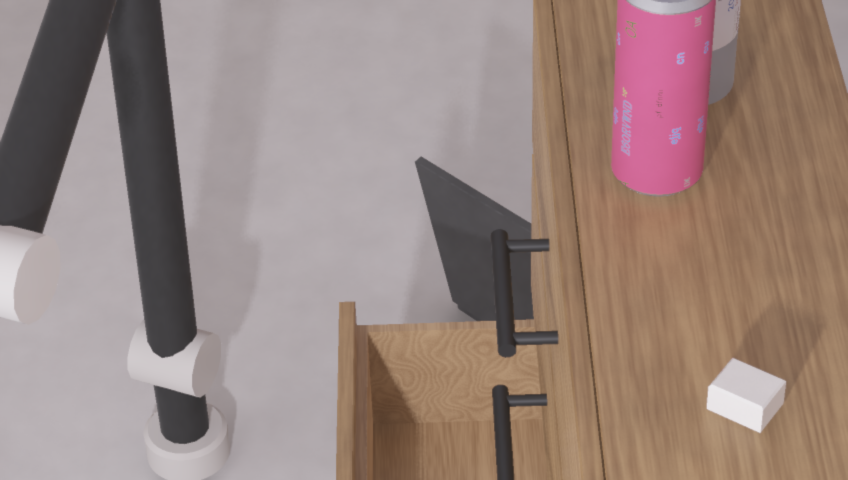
> whats closer to the camera the block at [746, 395] or the spot at pixel [308, 234]
block at [746, 395]
> Distance of the block at [746, 395] relative to the spot at pixel [543, 472]? [m] Digits only.
0.54
> Does the spot at pixel [415, 439] or the spot at pixel [435, 312] sit farther from the camera?
spot at pixel [435, 312]
